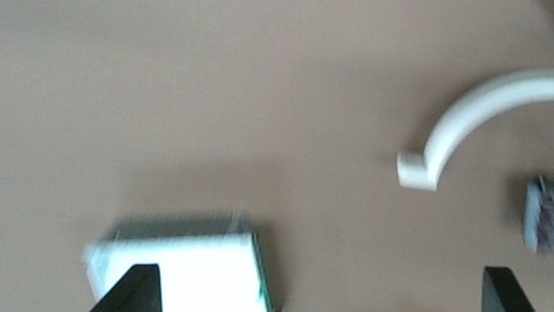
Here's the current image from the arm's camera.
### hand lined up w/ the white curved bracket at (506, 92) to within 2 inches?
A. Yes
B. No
B

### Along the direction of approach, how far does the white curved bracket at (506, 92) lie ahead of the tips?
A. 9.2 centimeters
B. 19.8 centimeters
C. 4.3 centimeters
B

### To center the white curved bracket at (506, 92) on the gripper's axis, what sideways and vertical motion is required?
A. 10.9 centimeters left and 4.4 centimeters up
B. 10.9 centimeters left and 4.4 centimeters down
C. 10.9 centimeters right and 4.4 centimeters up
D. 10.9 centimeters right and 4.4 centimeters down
C

